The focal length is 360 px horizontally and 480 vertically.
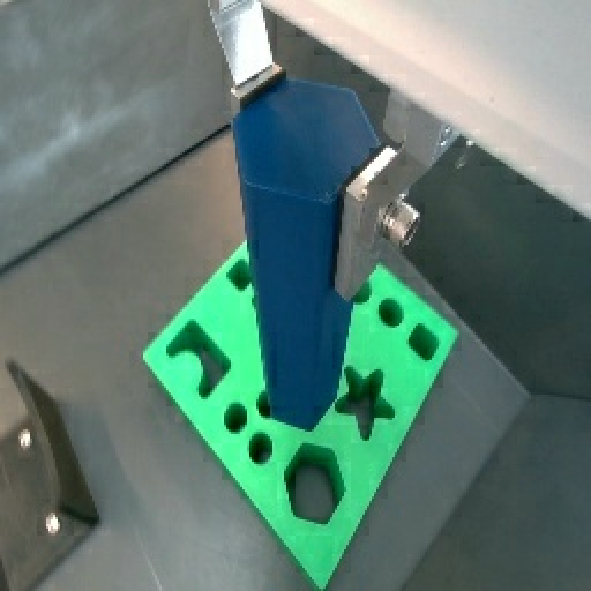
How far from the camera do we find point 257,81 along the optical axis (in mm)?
132

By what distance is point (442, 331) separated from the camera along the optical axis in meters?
0.373

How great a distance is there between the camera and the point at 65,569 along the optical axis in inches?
12.74

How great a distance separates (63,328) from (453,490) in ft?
1.484

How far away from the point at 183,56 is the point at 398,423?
0.488m

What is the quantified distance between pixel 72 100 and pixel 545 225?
565 millimetres

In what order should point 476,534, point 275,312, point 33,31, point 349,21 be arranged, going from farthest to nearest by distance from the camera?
point 33,31
point 476,534
point 275,312
point 349,21

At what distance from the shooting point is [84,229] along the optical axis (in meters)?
0.487

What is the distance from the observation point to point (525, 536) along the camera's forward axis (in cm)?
29.5

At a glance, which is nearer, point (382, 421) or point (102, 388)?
point (382, 421)

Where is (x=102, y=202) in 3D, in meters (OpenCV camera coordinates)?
(-0.260, -0.098, 0.500)

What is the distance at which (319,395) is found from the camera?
0.195 m

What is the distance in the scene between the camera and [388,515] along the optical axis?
0.346 m

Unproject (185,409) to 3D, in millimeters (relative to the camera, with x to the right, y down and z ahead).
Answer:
(-96, 80, 335)

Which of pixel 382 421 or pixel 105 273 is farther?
pixel 105 273

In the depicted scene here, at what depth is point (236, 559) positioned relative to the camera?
0.329 metres

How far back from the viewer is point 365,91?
441 millimetres

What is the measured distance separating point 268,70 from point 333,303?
73 mm

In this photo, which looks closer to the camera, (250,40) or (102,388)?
(250,40)

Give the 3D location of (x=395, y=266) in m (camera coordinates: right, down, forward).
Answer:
(0.139, -0.028, 0.468)

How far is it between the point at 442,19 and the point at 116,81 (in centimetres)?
53.9

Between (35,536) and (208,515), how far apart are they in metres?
0.157

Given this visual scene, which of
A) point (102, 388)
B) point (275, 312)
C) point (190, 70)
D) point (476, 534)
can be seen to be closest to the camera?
point (275, 312)
